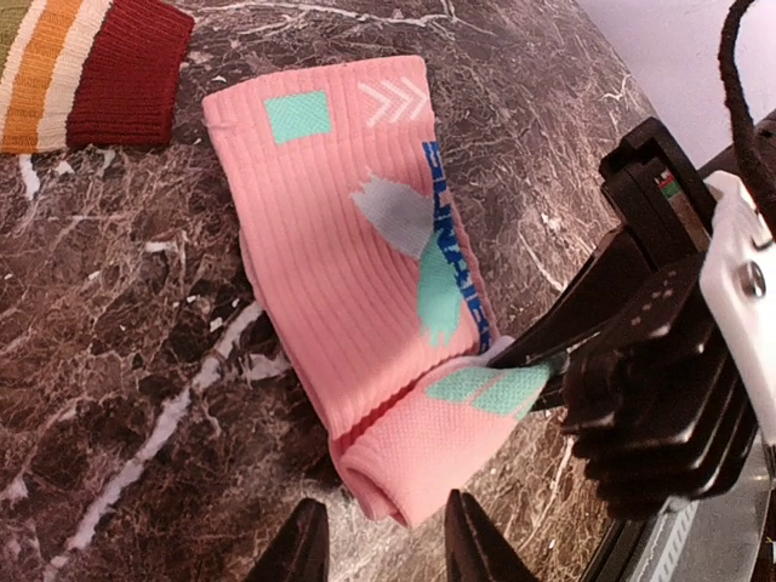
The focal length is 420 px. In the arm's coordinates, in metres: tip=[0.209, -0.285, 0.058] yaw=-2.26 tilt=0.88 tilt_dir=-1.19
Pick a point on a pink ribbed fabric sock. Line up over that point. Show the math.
Pink ribbed fabric sock: at (361, 269)
Where the gripper would land: (337, 494)
Error right in the picture: about 0.009 m
Error up in the picture: about 0.074 m
Picture right, in the arm's axes = (cos(yaw), sin(yaw)) = (cos(-2.26), sin(-2.26)) = (-0.636, -0.772)
Picture up, in the arm's axes = (-sin(yaw), cos(yaw)) = (0.772, -0.636)
Move = error right * picture right + error up * picture up = 0.009 * (-0.636, -0.772) + 0.074 * (0.772, -0.636) = (0.051, -0.054) m
Target = tip + move = (0.209, -0.285) + (0.051, -0.054) = (0.260, -0.339) m
Length of the move = sqrt(0.051^2 + (-0.054)^2) = 0.074 m
Lined up already (within 0.02 m)? 0.074 >= 0.02, so no
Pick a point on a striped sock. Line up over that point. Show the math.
Striped sock: at (90, 67)
Where the gripper would land: (337, 494)
Error right in the picture: about -0.104 m
Error up in the picture: about 0.139 m
Picture right, in the arm's axes = (cos(yaw), sin(yaw)) = (cos(-2.26), sin(-2.26)) = (-0.636, -0.772)
Picture up, in the arm's axes = (-sin(yaw), cos(yaw)) = (0.772, -0.636)
Move = error right * picture right + error up * picture up = -0.104 * (-0.636, -0.772) + 0.139 * (0.772, -0.636) = (0.173, -0.008) m
Target = tip + move = (0.209, -0.285) + (0.173, -0.008) = (0.382, -0.293) m
Length of the move = sqrt(0.173^2 + (-0.008)^2) = 0.173 m
Lined up already (within 0.02 m)? 0.173 >= 0.02, so no
